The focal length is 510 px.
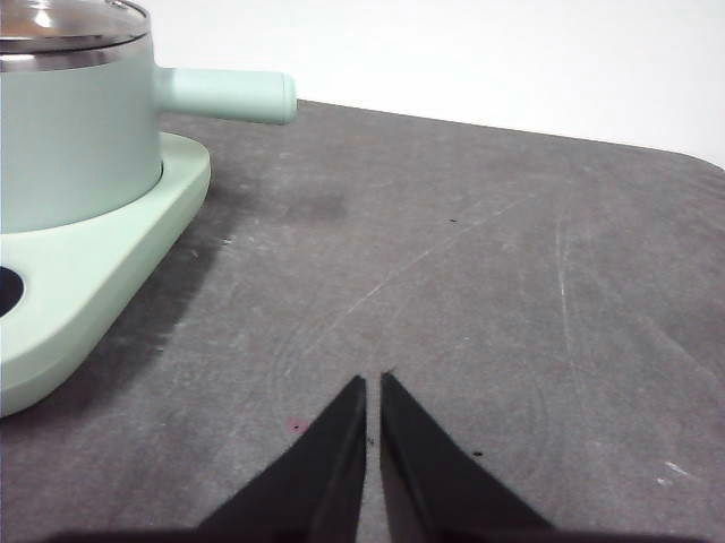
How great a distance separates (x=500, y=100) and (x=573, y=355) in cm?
45.6

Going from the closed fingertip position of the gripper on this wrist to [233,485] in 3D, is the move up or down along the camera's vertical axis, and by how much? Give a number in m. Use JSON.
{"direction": "down", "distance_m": 0.065}

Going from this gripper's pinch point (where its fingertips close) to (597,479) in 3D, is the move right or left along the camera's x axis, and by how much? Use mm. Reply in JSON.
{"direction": "right", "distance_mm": 109}

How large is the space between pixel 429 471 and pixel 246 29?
69.7 cm

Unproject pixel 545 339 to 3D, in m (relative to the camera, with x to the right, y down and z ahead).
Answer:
(0.113, 0.046, 0.333)

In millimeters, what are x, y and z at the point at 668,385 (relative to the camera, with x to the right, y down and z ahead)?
(180, 70, 312)

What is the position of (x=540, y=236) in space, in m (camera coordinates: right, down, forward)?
(0.149, -0.029, 0.450)

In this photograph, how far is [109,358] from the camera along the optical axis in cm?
27.4

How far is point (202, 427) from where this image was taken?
0.807ft

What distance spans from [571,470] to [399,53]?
563 mm

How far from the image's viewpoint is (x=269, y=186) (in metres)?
0.467

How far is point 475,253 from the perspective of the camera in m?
0.414

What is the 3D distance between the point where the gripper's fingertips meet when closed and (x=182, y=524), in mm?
135

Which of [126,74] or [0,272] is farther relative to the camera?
[126,74]

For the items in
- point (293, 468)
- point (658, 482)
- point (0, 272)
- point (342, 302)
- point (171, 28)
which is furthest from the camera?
point (171, 28)

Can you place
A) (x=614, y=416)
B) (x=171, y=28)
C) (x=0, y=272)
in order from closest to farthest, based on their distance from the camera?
(x=0, y=272) → (x=614, y=416) → (x=171, y=28)

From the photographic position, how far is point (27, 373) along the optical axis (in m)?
0.203

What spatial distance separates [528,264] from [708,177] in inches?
15.40

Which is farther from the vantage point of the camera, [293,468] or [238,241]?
[238,241]

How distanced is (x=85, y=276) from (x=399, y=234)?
0.800 ft

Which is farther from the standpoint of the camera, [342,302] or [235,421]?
[342,302]

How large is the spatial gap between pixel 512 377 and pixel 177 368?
0.189 metres

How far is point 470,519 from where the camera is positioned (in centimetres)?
6.8

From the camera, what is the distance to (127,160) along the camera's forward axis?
0.944ft

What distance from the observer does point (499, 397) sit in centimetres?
28.7

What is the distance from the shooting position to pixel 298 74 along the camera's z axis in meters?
0.686

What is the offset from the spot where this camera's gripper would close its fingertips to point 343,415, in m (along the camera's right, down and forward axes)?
(-0.006, -0.001, -0.024)
